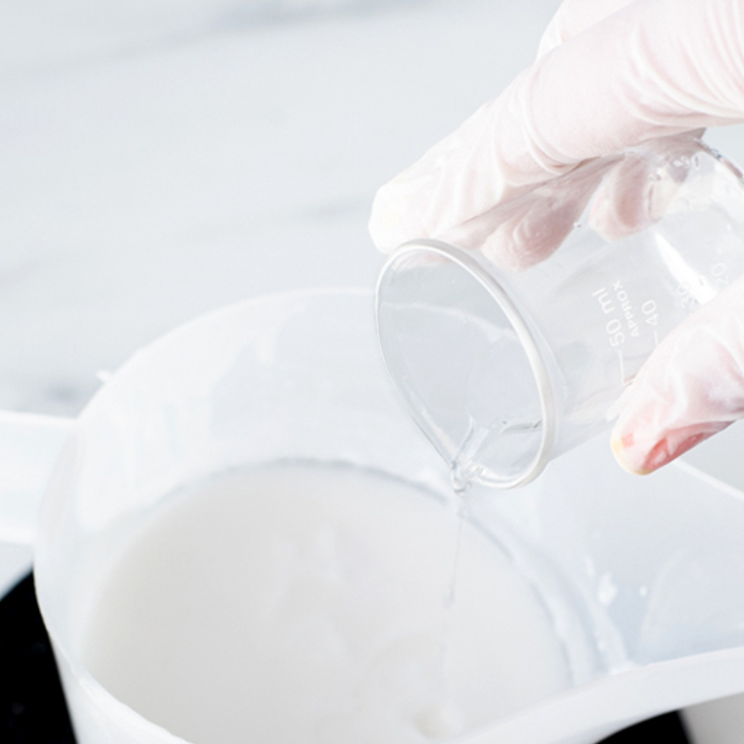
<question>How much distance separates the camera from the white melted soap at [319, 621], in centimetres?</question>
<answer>45.6</answer>
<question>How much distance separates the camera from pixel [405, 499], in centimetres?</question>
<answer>48.7</answer>
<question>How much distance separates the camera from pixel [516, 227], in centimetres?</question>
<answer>40.7</answer>
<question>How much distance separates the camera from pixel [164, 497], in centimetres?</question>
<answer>46.9</answer>
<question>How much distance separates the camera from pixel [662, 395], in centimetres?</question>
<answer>39.6</answer>
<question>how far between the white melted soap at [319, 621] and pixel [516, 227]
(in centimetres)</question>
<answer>9.9</answer>
